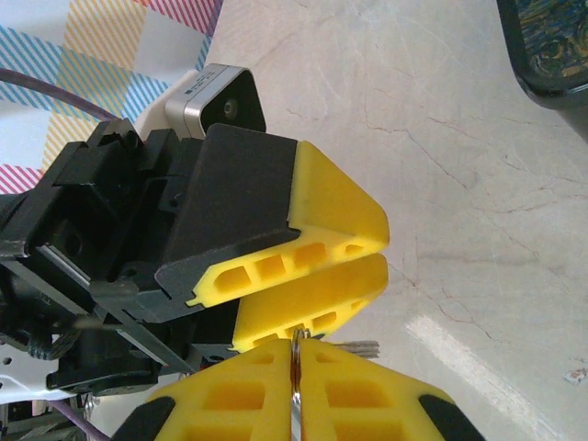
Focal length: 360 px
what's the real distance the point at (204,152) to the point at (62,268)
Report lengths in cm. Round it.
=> 5 centimetres
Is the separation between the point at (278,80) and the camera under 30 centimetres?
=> No
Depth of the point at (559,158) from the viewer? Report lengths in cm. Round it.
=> 18 centimetres
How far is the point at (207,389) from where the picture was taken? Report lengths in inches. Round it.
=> 3 inches
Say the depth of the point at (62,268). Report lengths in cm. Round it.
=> 10 centimetres
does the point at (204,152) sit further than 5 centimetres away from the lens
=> Yes
